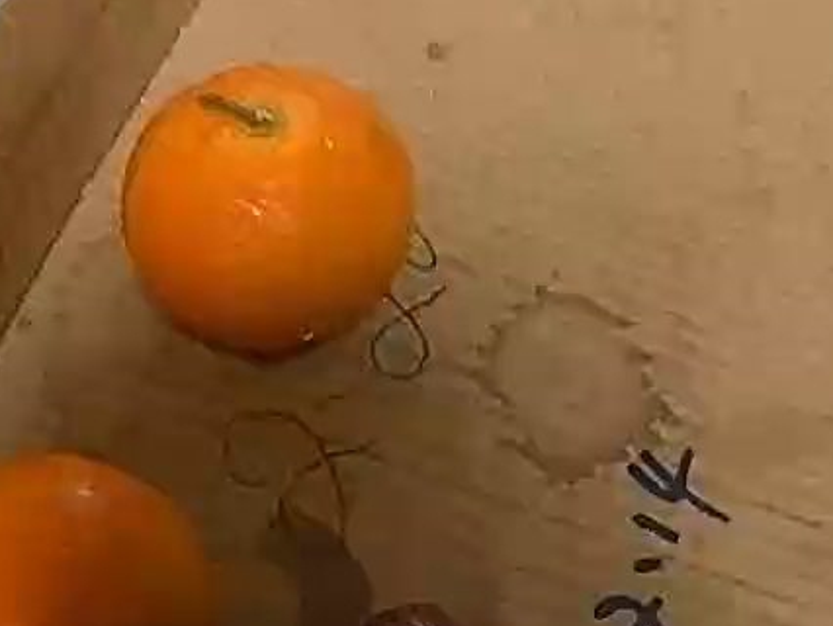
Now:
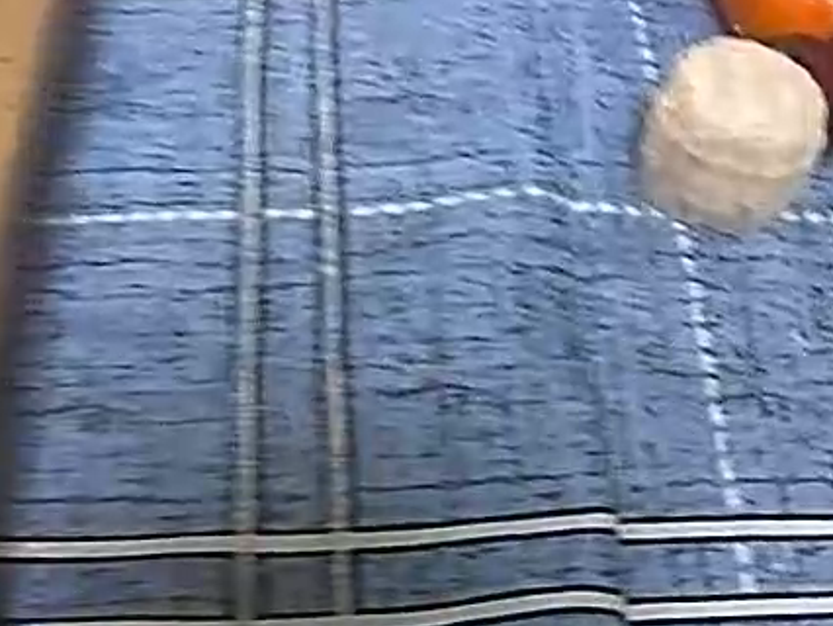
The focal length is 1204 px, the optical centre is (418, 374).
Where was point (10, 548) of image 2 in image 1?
out of view
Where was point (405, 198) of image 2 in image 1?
out of view
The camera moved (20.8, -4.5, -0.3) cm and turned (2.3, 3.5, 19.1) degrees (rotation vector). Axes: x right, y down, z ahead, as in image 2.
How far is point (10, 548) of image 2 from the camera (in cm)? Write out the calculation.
Same point in image 1: out of view, so can't triangulate
Depth ≈ 19.0 cm
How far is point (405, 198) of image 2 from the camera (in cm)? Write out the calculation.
Same point in image 1: out of view, so can't triangulate
Depth ≈ 23.5 cm
